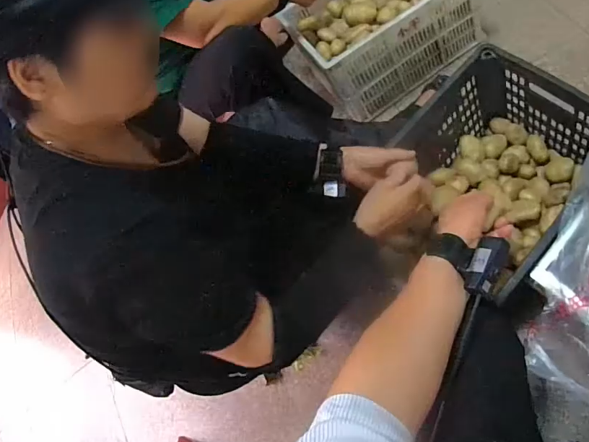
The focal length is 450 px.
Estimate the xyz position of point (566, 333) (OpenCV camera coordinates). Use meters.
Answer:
(0.425, 0.188, 0.597)

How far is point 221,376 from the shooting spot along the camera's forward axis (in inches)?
27.57

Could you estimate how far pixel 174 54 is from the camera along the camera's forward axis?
1.039 m

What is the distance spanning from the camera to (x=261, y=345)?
0.536 m

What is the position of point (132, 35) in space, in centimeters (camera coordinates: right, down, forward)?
(-17.9, -18.6, 41.6)

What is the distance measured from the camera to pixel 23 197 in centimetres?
46.2

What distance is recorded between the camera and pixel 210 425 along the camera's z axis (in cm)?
108.9

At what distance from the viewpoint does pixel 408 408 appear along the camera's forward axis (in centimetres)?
36.1

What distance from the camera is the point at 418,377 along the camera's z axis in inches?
14.73

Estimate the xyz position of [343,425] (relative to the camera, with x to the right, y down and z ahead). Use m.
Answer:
(0.032, 0.165, 0.331)

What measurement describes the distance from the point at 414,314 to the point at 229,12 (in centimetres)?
76.3

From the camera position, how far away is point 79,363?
1.414 metres

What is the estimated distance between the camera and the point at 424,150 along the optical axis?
923mm
